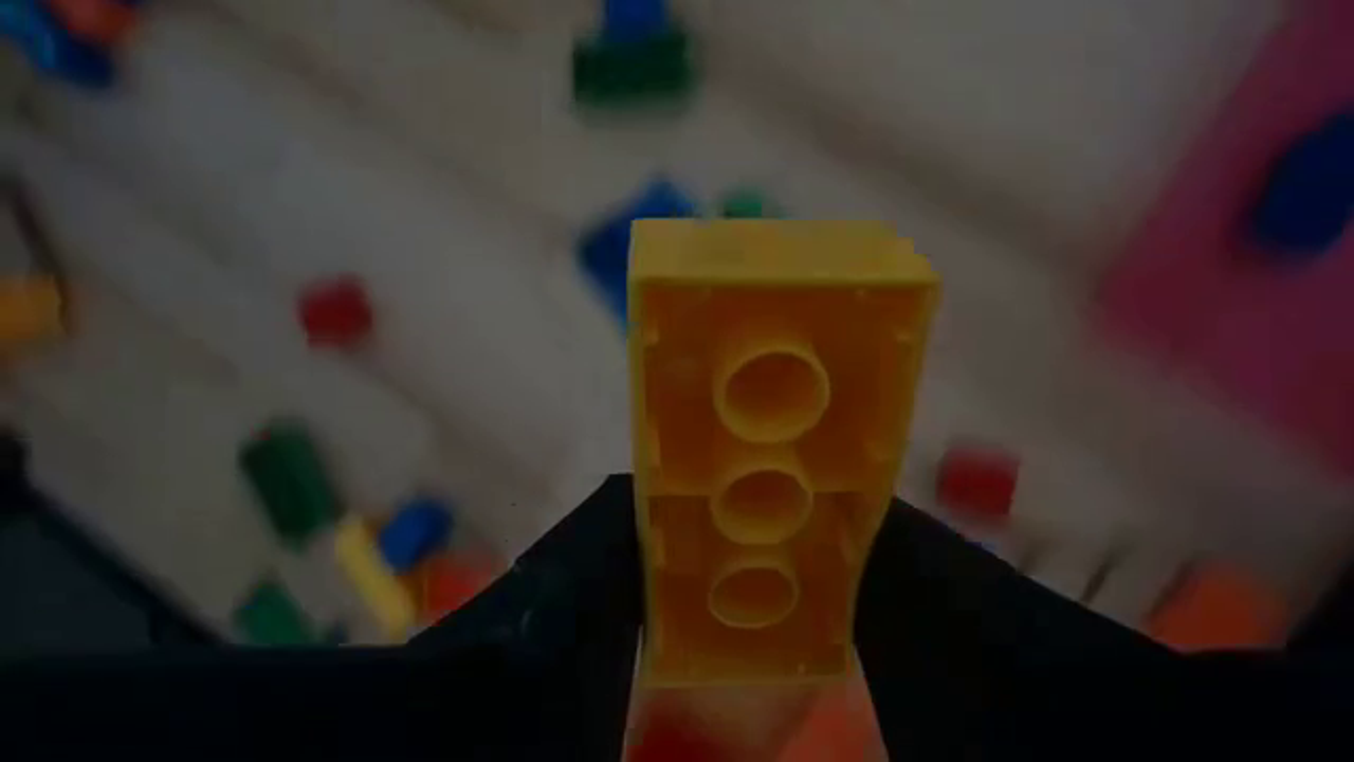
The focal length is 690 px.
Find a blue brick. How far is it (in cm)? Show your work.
Position in the image: (415, 532)
Edges: (400, 510), (431, 553)
Apparent size = √((431 − 400)² + (553 − 510)²) = 53 px
Physical size ≈ 3.0 cm
Depth = focal length × physical size / apparent size = 690 × 3.0 / 53 = 39.1 cm
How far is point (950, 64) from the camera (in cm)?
35.7
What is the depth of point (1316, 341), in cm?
33.1
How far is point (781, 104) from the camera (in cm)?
37.2
